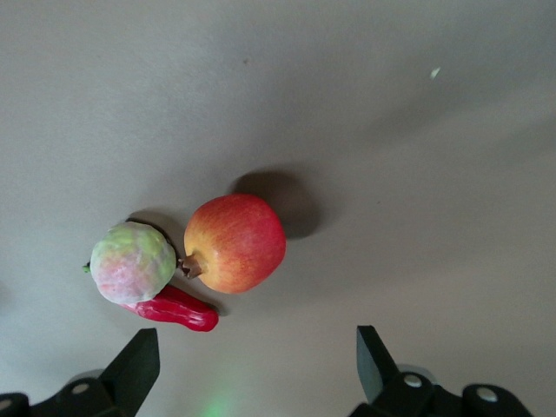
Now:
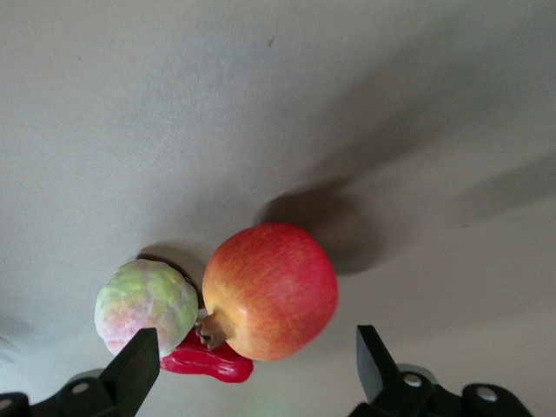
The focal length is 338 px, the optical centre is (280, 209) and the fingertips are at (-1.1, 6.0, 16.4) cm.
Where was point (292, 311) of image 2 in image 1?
[249, 253]
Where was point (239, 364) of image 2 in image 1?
[207, 315]
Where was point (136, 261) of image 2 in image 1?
[126, 223]
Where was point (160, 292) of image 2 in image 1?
[147, 247]
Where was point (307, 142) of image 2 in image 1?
[268, 134]
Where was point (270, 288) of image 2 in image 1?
[235, 235]
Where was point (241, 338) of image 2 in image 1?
[211, 272]
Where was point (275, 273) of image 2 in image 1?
[239, 225]
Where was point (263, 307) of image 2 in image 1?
[229, 248]
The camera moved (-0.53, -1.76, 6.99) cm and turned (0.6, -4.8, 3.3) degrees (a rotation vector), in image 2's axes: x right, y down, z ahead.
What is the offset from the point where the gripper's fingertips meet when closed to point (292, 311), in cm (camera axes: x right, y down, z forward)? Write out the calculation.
Match in image 1: (249, 253)
Lens distortion: small
With the camera's turn undone = (249, 253) rotated by (-0.6, 4.8, -3.3) degrees = (280, 257)
Shift in y = 257 − 311 = -54 px
Pixels from centre = 257 − 209 = 48 px
Depth = (focal length × move down − pixels from centre × move ahead) / shift = (338 × (-1.76) − 48 × 6.99) / (-54) = (-594.88 − 335.52) / (-54) = -930.4 / (-54) = 17.2 cm
Right of the camera = (x − centre x) × depth / focal length = (292 − 280) × 17.2 / 338 = 0.6 cm
Down from the camera = (y − centre y) × depth / focal length = (311 − 209) × 17.2 / 338 = 5.2 cm
Offset = (right, down, depth) − fingertips = (0.6, 5.2, 17.2) − (-1.1, 6.0, 16.4) = (1.7, -0.8, 0.8) cm
Is that point where the fingertips would close? maybe
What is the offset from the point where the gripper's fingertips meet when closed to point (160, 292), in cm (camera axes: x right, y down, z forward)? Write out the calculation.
Match in image 1: (147, 247)
Lens distortion: small
With the camera's turn undone = (147, 247) rotated by (-0.6, 4.8, -3.3) degrees = (181, 256)
Shift in y = 256 − 292 = -36 px
Pixels from centre = 256 − 209 = 47 px
Depth = (focal length × move down − pixels from centre × move ahead) / shift = (338 × (-1.76) − 47 × 6.99) / (-36) = (-594.88 − 328.53) / (-36) = -923.41 / (-36) = 25.7 cm
Right of the camera = (x − centre x) × depth / focal length = (160 − 280) × 25.7 / 338 = -9.1 cm
Down from the camera = (y − centre y) × depth / focal length = (292 − 209) × 25.7 / 338 = 6.3 cm
Offset = (right, down, depth) − fingertips = (-9.1, 6.3, 25.7) − (-1.1, 6.0, 16.4) = (-8.0, 0.3, 9.3) cm
Is that point where the fingertips would close? no
